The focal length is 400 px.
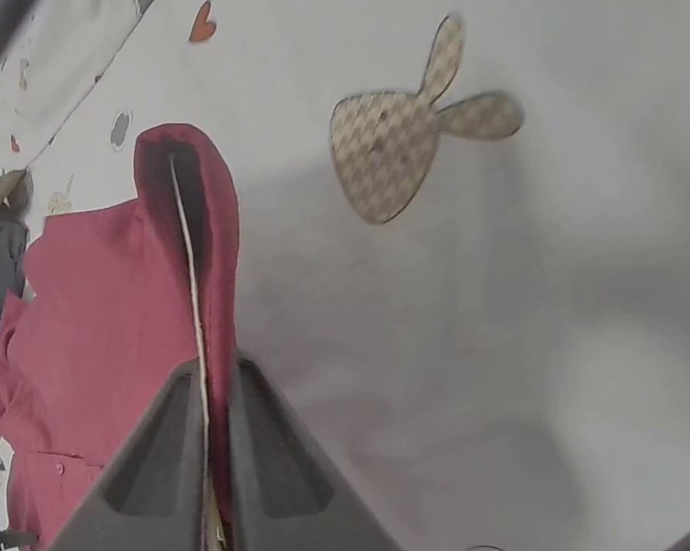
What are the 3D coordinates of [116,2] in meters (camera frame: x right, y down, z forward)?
(-0.233, -0.284, 0.311)

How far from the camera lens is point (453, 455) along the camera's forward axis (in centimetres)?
14.5

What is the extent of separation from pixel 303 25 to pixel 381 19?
0.171 ft

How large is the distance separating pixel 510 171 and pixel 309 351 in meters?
0.108

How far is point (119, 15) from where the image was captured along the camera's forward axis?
0.324m

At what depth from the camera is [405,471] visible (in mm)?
154

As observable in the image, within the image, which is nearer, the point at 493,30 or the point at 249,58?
the point at 493,30

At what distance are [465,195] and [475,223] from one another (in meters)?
0.010

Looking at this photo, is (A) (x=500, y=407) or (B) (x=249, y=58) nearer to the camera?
(A) (x=500, y=407)

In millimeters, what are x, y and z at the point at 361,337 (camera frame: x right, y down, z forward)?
(7, 25, 169)

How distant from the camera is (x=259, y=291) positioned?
20.5 centimetres

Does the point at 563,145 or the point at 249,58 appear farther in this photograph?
the point at 249,58

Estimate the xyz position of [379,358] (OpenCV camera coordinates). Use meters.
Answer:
(0.014, 0.032, 0.164)

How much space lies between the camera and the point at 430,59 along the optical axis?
15.1 cm

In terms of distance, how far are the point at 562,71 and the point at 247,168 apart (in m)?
0.160

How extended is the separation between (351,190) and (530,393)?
10.2 cm

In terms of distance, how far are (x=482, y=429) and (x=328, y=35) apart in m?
0.183

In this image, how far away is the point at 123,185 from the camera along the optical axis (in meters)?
0.310

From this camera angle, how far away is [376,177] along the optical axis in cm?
16.7

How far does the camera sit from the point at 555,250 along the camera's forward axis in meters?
0.128

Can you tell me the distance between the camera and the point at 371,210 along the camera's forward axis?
0.169 m
